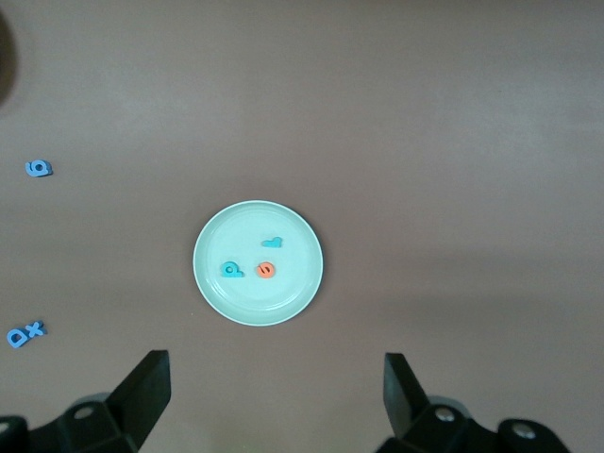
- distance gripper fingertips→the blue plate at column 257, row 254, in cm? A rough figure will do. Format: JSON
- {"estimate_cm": 42}
